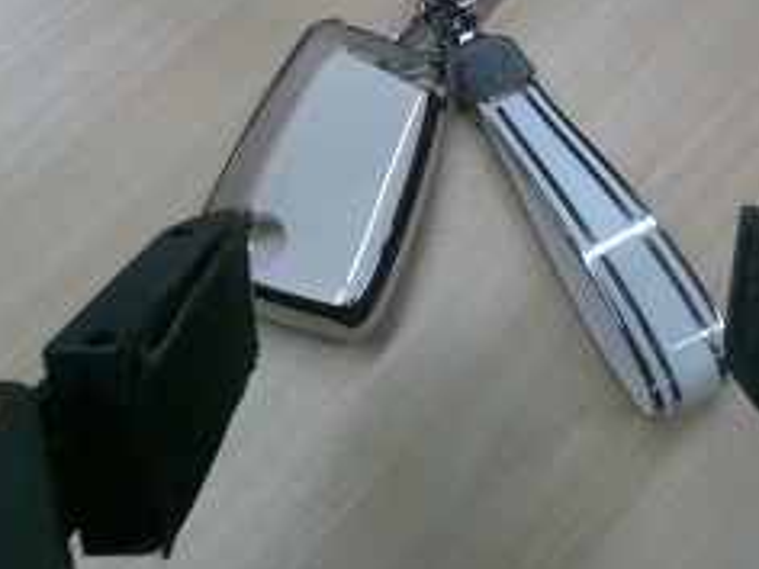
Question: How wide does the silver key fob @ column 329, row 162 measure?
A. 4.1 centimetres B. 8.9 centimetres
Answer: A

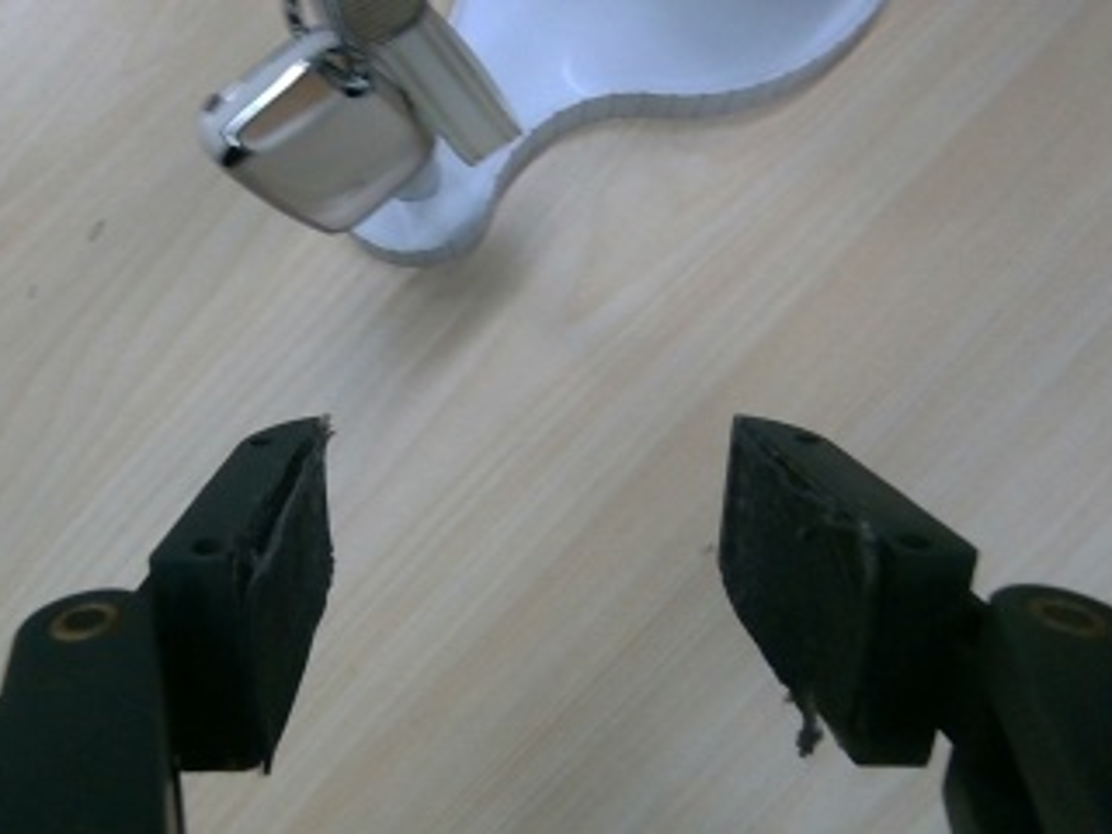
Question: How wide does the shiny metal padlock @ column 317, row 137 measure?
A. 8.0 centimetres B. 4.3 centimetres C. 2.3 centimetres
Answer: B

